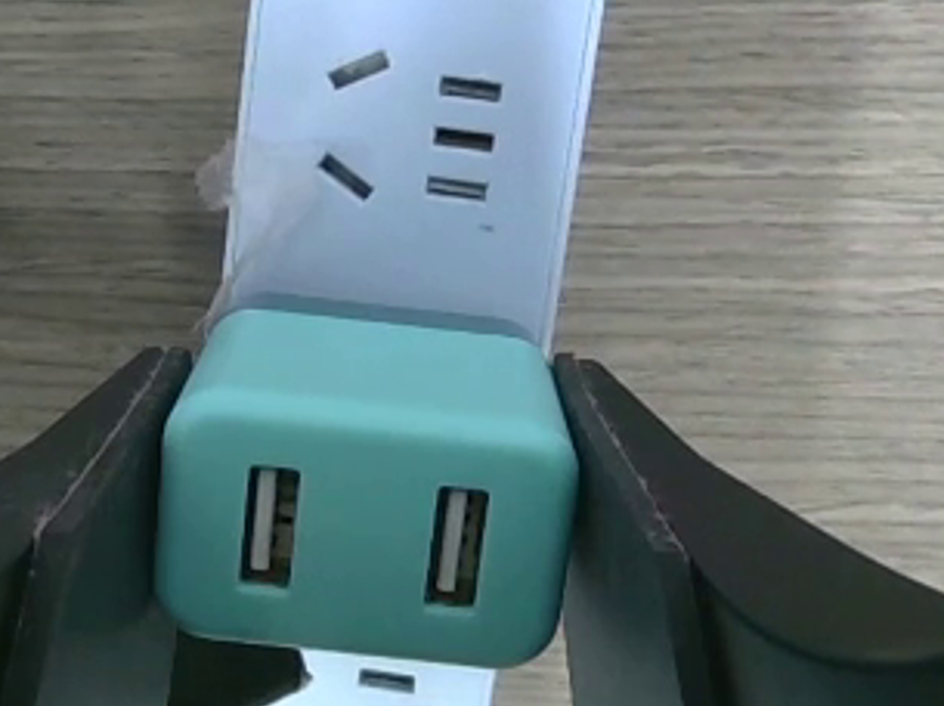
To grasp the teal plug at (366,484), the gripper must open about 39 mm.
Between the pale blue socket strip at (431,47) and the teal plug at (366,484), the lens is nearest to the teal plug.
